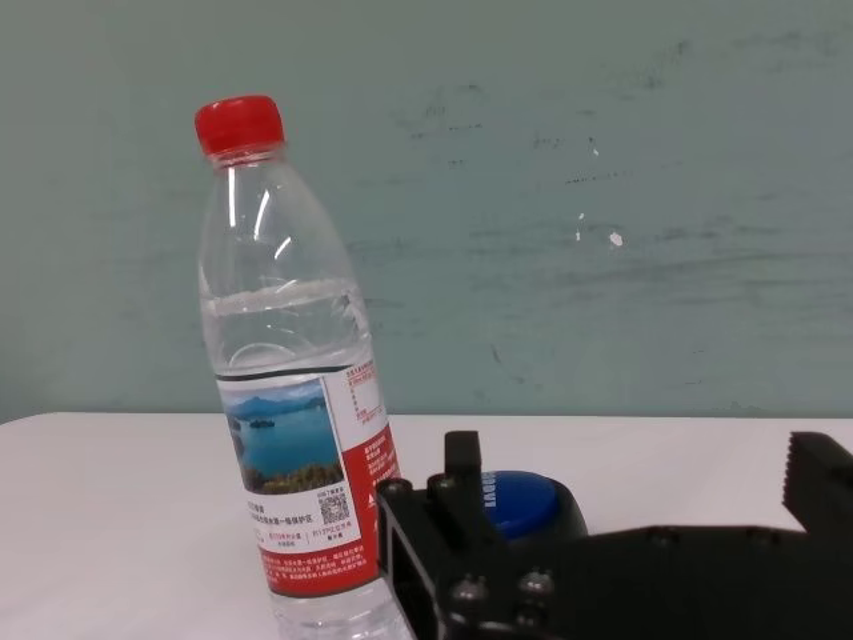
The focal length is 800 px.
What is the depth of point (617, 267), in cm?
53.8
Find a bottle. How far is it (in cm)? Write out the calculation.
Position in the image: (283, 306)
Edge pixels: (218, 388), (372, 356)
Span in the image = sqrt((372 - 218)**2 + (388 - 356)**2) = 157 px
Physical span ~ 6.0 cm
Depth = focal length * physical span / span in the image = 800 * 6.0 / 157 = 30.6 cm
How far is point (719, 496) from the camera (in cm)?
41.8
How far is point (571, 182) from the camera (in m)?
0.539
